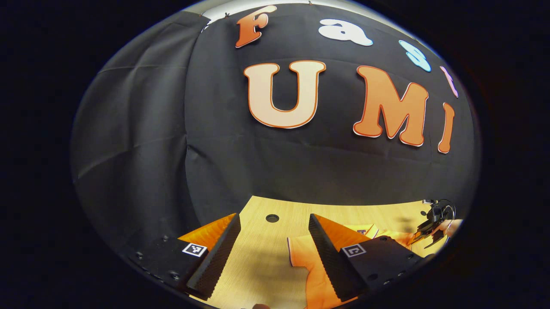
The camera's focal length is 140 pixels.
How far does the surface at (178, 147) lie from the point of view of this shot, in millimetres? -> around 511 millimetres
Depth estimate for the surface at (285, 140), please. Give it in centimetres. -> around 54.3 centimetres
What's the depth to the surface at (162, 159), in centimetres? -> around 43.1 centimetres
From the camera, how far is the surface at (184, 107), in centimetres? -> around 49.6 centimetres
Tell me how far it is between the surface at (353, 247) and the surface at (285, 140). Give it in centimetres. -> around 50.2 centimetres
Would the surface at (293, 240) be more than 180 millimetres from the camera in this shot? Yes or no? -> yes
